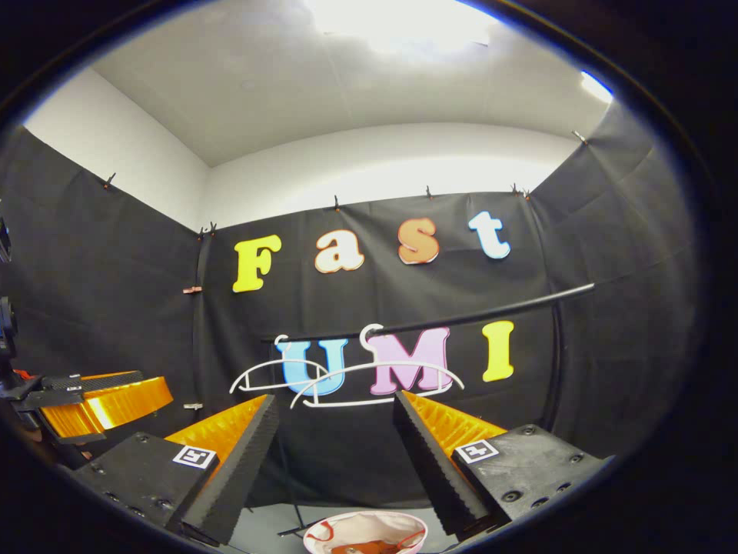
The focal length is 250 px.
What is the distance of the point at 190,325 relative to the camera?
38.08 inches

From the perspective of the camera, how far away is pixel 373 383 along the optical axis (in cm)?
95.4

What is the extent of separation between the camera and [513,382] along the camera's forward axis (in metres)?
0.87

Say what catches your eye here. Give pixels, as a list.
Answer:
- laundry hamper (365, 526)

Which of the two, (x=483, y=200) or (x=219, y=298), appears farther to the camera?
(x=483, y=200)

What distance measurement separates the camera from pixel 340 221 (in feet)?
4.02

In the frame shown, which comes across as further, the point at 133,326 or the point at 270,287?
the point at 270,287

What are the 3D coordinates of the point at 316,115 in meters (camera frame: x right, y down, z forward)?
(-0.405, -1.712, 1.775)

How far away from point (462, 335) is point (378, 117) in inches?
88.09

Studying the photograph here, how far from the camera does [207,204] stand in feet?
5.86

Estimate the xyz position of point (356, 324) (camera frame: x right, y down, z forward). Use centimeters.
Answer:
(-5.1, 23.2, 104.5)

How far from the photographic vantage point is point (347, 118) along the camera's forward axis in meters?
1.89

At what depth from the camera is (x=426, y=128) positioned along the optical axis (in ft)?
6.42

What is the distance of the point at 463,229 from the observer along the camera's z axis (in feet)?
3.86

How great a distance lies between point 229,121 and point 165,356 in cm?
226.3

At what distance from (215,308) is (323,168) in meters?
1.49

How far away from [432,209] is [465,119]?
1805mm

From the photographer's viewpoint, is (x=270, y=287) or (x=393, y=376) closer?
(x=393, y=376)
